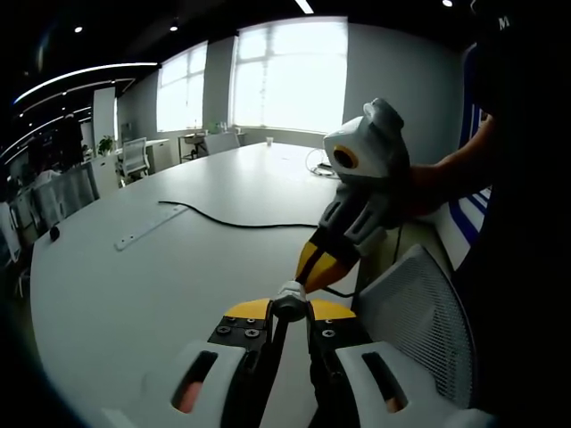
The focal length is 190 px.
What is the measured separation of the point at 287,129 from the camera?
254.0 cm

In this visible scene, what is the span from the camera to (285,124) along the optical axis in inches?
100.69

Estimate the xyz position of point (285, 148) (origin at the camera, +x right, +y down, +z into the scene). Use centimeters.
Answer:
(-3.5, -66.0, 175.6)

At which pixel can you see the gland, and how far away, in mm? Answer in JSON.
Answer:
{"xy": [292, 295], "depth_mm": 113}

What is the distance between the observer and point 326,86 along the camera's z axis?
2.07m

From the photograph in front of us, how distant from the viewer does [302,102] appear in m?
2.31

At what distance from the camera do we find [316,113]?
231.5 centimetres

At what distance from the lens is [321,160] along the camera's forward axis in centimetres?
138.1

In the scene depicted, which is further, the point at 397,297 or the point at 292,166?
the point at 292,166

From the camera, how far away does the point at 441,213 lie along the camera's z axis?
1961 millimetres

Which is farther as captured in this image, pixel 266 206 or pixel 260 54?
pixel 260 54

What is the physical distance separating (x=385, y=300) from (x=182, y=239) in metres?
0.49

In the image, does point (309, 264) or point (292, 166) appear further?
point (292, 166)

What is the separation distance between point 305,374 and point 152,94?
5.89 meters

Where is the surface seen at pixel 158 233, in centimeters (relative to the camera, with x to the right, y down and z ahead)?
(-38.4, 5.0, 46.0)

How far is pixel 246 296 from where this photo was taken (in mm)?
327

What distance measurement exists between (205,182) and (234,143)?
1.08 metres

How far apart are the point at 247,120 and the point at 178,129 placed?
190.3 cm
